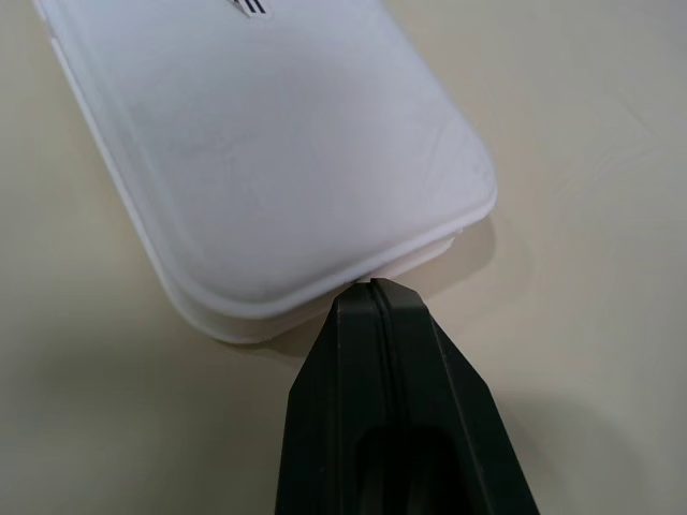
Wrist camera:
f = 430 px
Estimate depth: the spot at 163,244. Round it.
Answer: 8 cm
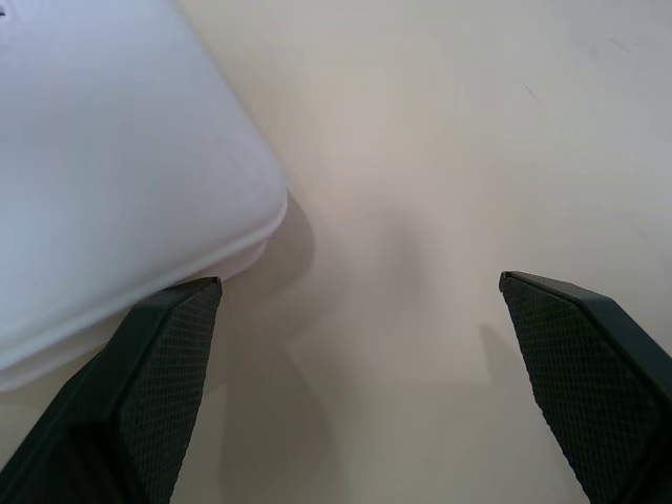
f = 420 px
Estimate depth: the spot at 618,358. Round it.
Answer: 6 cm
